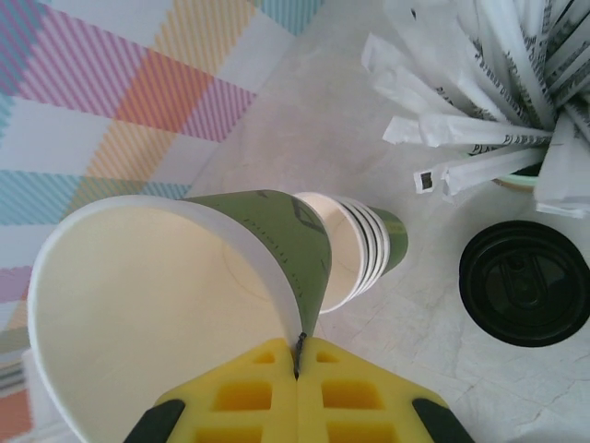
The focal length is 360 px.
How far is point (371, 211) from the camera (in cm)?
30.1
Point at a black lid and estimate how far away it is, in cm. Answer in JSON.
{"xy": [523, 274], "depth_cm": 29.0}
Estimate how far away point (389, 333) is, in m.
0.394
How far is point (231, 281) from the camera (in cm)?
17.4
